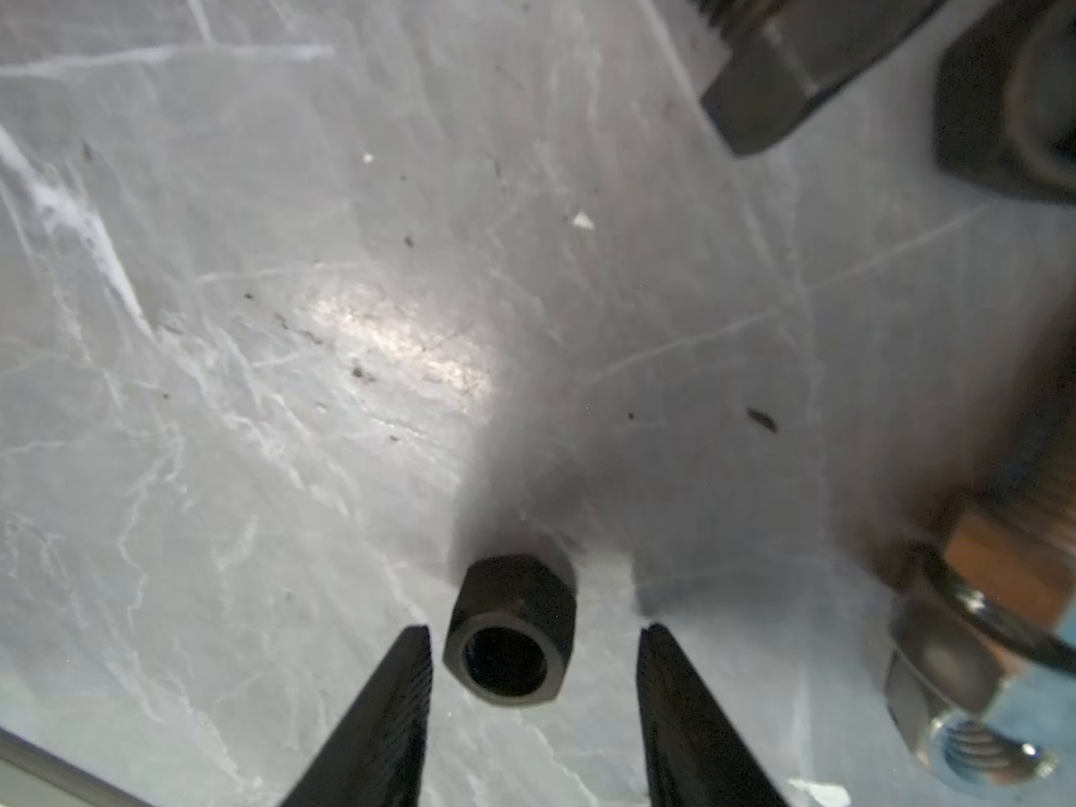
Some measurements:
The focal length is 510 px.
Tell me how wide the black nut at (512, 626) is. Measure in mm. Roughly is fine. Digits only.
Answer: 23
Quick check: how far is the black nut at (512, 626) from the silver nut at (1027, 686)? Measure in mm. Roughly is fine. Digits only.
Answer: 74
